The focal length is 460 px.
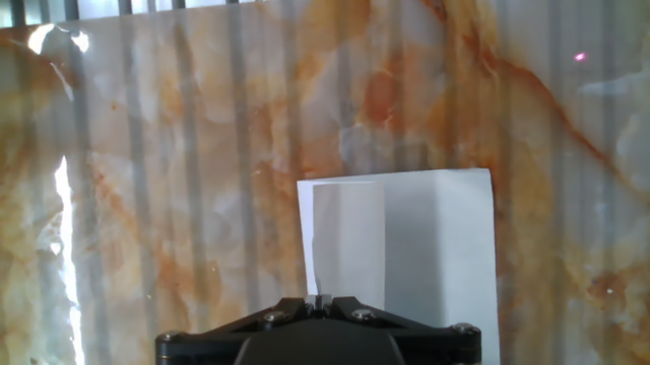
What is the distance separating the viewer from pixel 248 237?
355 millimetres

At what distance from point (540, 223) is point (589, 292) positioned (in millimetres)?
68

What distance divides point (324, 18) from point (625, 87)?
0.234 metres

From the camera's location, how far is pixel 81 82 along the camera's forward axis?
0.344 meters

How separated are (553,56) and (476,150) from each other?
0.090m

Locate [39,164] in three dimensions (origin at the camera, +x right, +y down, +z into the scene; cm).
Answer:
(-21.8, -1.0, 34.8)

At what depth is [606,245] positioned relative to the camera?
1.179 feet

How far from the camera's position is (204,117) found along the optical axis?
34.7 cm

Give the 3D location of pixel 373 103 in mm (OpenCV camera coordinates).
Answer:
(34, -57, 348)

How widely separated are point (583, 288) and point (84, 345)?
1.292ft

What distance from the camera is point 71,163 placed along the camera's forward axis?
34.9 centimetres

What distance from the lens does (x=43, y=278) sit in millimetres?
356

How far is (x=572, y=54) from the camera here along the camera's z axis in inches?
13.66

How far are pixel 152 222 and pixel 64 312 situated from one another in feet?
0.328

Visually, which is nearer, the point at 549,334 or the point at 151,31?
the point at 151,31

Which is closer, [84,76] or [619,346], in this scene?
[84,76]

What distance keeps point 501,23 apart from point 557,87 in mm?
64

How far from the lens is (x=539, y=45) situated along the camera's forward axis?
346 millimetres

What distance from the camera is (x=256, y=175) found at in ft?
1.153

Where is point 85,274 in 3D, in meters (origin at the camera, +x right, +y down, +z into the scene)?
(-0.187, 0.074, 0.356)
